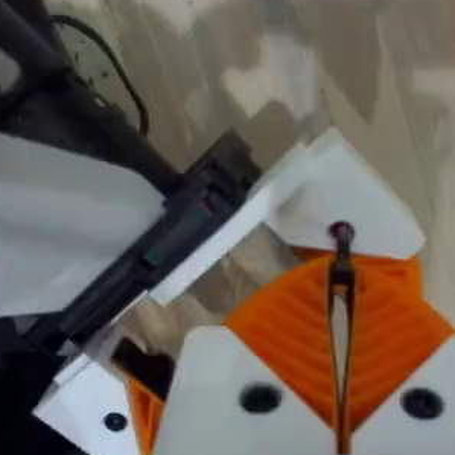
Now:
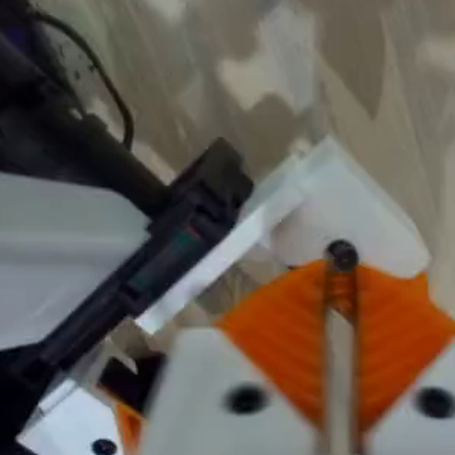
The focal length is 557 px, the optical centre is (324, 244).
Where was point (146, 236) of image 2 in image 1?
[162, 212]
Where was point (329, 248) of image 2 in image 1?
[331, 229]
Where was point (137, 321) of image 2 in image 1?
[152, 294]
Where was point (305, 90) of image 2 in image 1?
[305, 98]
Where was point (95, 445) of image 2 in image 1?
[107, 418]
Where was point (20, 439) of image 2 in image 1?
[36, 411]
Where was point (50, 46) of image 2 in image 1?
[67, 52]
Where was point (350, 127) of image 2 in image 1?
[349, 132]
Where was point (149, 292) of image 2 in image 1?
[164, 266]
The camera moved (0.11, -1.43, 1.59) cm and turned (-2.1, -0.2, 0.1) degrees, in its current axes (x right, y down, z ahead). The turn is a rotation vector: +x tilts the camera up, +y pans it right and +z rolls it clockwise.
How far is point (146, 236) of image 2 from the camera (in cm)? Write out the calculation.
Same point in image 1: (162, 212)
Lens distortion: small
Corrected for the turn = (162, 212) rotated by (2.1, 0.2, -0.1) degrees = (164, 192)
Parallax in y = 192 − 236 = -44 px
Pixels from centre = 192 − 244 = -52 px
Depth = (focal length × move down − pixels from centre × move ahead) ÷ parallax = (557 × (-1.43) − (-52) × 1.59) ÷ (-44) = (-796.51 − (-82.68)) ÷ (-44) = -713.83 ÷ (-44) = 16.2 cm
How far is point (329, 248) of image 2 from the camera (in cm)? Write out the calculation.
Same point in image 1: (331, 229)
Lens distortion: small
Corrected for the turn = (331, 229) rotated by (2.1, 0.2, -0.1) degrees = (333, 209)
Parallax in y = 209 − 248 = -39 px
Pixels from centre = 209 − 244 = -35 px
Depth = (focal length × move down − pixels from centre × move ahead) ÷ parallax = (557 × (-1.43) − (-35) × 1.59) ÷ (-39) = (-796.51 − (-55.65)) ÷ (-39) = -740.86 ÷ (-39) = 19.0 cm
